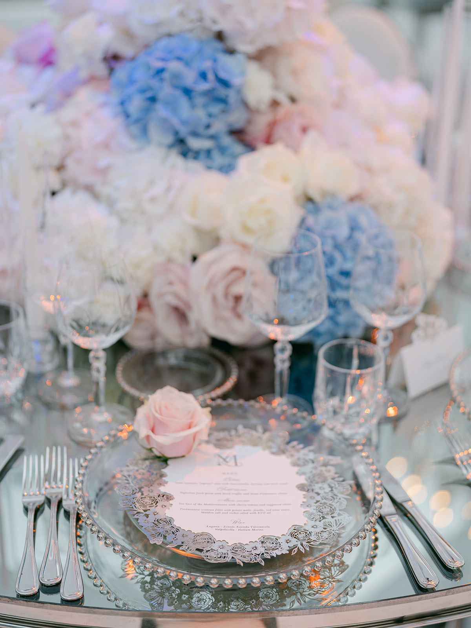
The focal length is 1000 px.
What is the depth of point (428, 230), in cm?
151.5
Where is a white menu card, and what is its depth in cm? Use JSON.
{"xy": [234, 493], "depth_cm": 107.4}
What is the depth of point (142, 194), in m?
1.403
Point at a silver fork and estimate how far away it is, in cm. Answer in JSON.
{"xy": [72, 560], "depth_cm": 100.1}
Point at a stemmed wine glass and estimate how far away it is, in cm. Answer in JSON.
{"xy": [94, 329], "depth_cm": 120.2}
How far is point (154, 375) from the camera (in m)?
1.379
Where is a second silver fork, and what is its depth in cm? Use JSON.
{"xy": [55, 497], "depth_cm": 109.5}
